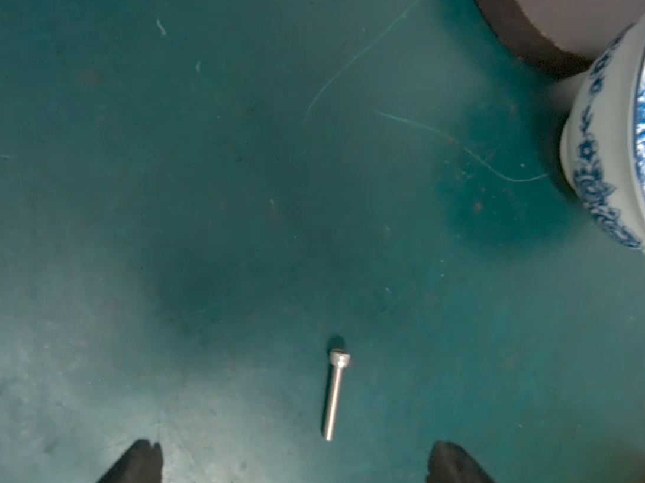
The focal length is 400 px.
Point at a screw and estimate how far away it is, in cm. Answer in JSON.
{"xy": [339, 360], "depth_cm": 16.4}
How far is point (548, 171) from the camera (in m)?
0.201
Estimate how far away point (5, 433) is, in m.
0.132
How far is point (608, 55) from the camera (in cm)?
16.0
